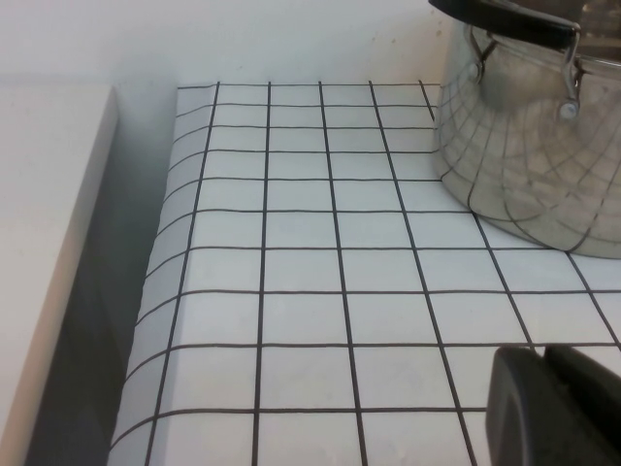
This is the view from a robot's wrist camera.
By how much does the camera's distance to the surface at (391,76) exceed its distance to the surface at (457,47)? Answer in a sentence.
The difference in camera distance, the surface at (391,76) minus the surface at (457,47), is 6.9 inches.
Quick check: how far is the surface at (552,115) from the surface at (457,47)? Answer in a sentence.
In the real scene, the surface at (552,115) and the surface at (457,47) are separated by 3.3 inches, point to point.
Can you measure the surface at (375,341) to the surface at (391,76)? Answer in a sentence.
The real-world distance between the surface at (375,341) and the surface at (391,76) is approximately 12.5 inches.
